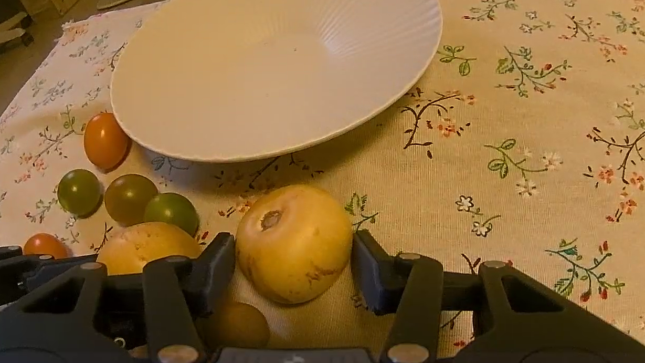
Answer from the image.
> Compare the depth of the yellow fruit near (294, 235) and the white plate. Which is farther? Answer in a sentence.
Between the white plate and the yellow fruit near (294, 235), the one that lies farther from the camera is the white plate.
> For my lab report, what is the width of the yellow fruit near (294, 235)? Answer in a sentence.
A gripper closing on the yellow fruit near (294, 235) needs an opening of about 4.7 centimetres.
